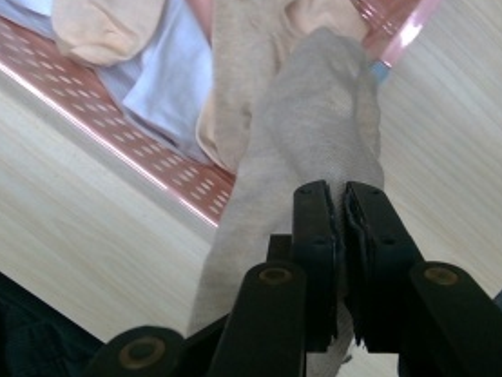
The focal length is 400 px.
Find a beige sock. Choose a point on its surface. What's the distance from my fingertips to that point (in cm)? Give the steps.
Where the fingertips would meet: pixel (333, 213), depth ≈ 11.2 cm
Beige sock: pixel (109, 4), depth ≈ 27.3 cm
Ahead = object depth − fingertip depth = 27.3 − 11.2 = 16.1 cm
Right of the fingertips ≈ -14.3 cm
Down from the fingertips ≈ -13.6 cm
Total distance = √(ahead² + right² + down²) = √(16.1² + (-14.3)² + (-13.6)²) = 25.5 cm
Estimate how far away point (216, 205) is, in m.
0.270
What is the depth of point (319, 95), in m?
0.162
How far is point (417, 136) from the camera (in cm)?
33.1
